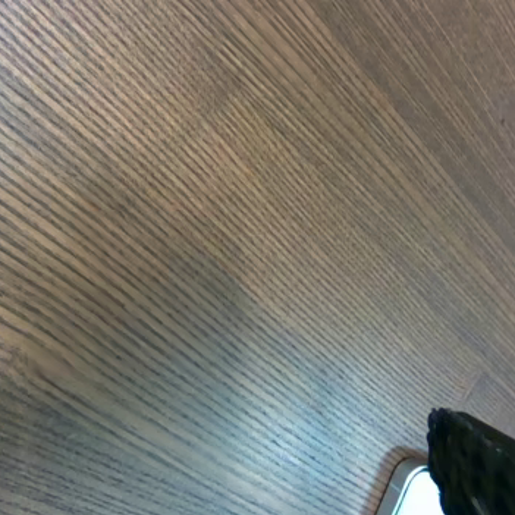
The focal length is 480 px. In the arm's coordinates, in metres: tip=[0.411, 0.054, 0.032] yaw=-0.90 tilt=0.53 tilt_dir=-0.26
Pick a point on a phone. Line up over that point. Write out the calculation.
Phone: at (418, 505)
Where the gripper would land: (145, 362)
Offset right in the image ~ 0.112 m
Offset up in the image ~ -0.075 m
Image right, in the arm's axes = (cos(yaw), sin(yaw)) = (cos(-0.90), sin(-0.90)) = (0.622, -0.783)
Image up, in the arm's axes = (-sin(yaw), cos(yaw)) = (0.783, 0.622)
Move = offset right * image right + offset up * image up = 0.112 * (0.622, -0.783) + (-0.075) * (0.783, 0.622) = (0.011, -0.134) m
Goal = tip + move = (0.411, 0.054) + (0.011, -0.134) = (0.422, -0.080) m
Distance to move = sqrt(0.011**2 + (-0.134)**2) = 0.134 m
Already lined up (within 0.02 m)? 0.134 >= 0.02, so no
